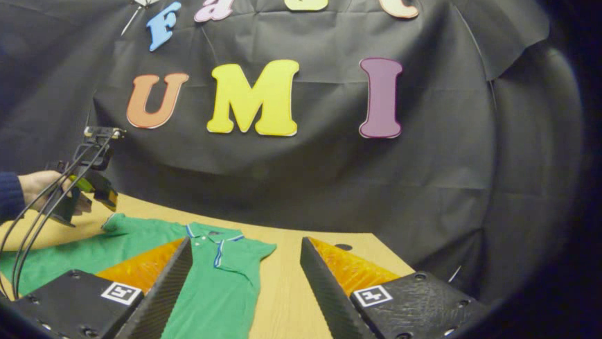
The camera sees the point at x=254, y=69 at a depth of 73.4 centimeters.
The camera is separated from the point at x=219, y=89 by 75.0 centimeters.
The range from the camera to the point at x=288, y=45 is 71.6 centimeters.
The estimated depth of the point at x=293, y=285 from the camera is 40.2 centimeters.
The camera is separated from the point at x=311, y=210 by 77.1 centimeters.
